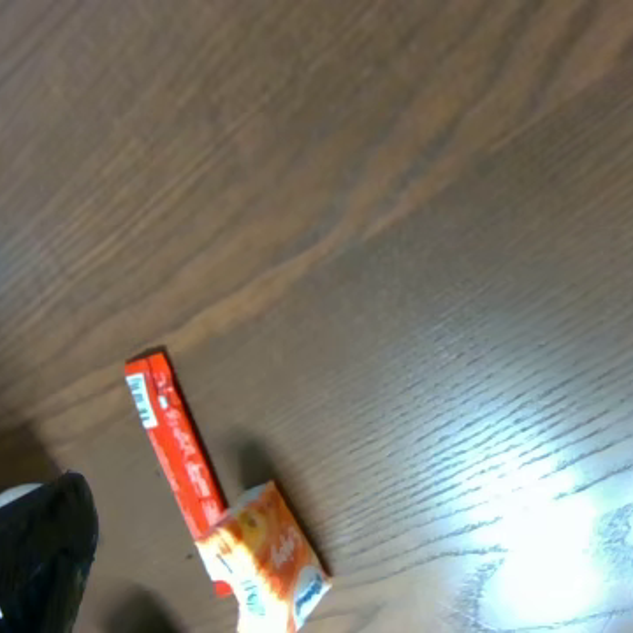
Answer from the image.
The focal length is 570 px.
Say the depth of the red packet at (164, 414). A rough figure will do. Write numbers in words.
=> three hundred thirty-seven millimetres
Which way is the red packet at (164, 414) from the gripper, left or right?
=> left
